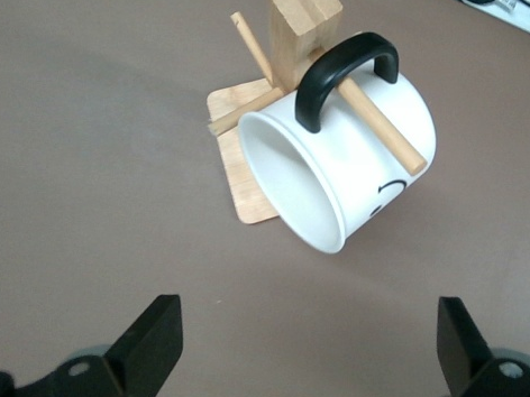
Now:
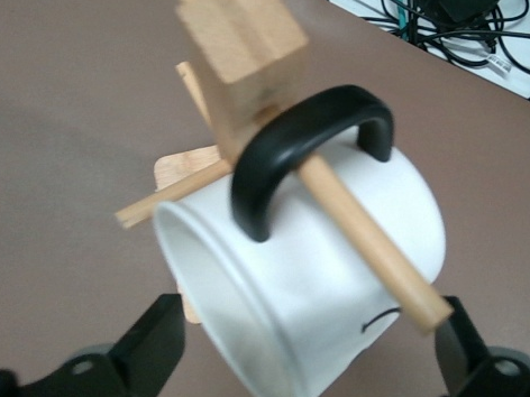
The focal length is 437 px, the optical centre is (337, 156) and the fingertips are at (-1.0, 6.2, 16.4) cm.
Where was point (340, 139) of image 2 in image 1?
[363, 68]
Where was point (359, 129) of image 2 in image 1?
[375, 61]
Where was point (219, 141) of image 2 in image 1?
[276, 73]
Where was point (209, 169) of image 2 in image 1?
[268, 94]
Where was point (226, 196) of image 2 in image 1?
[293, 105]
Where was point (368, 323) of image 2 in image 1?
[382, 187]
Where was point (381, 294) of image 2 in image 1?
[387, 168]
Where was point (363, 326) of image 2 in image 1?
[379, 188]
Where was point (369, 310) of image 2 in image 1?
[383, 178]
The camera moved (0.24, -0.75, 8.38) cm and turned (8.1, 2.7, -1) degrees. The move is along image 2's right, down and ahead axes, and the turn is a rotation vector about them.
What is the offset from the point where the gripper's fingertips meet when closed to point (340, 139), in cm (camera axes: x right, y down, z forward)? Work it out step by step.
In image 1: (363, 68)
Lens distortion: small
With the camera's turn undone = (363, 68) rotated by (-8.1, -2.7, 1) degrees = (343, 131)
Shift in y = 131 - 139 = -8 px, too small to triangulate
Depth ~ 16.6 cm
Right of the camera = (x - centre x) * depth / focal length = (340 - 337) * 16.6 / 437 = 0.1 cm
Down from the camera = (y - centre y) * depth / focal length = (139 - 156) * 16.6 / 437 = -0.6 cm
Offset = (right, down, depth) - fingertips = (0.1, -0.6, 16.6) - (-1.0, 6.2, 16.4) = (1.1, -6.8, 0.2) cm
Would closing now pinch that exact spot? no
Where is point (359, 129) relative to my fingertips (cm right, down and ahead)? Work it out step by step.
In image 1: (375, 61)
Lens distortion: small
With the camera's turn undone = (375, 61) rotated by (-8.1, -2.7, 1) degrees = (355, 125)
Shift in x = 355 - 359 = -4 px, too small to triangulate
Depth ~ 15.7 cm
Right of the camera = (x - centre x) * depth / focal length = (359 - 337) * 15.7 / 437 = 0.8 cm
Down from the camera = (y - centre y) * depth / focal length = (129 - 156) * 15.7 / 437 = -1.0 cm
Offset = (right, down, depth) - fingertips = (0.8, -1.0, 15.7) - (-1.0, 6.2, 16.4) = (1.8, -7.2, -0.7) cm
Would closing now pinch that exact spot? no
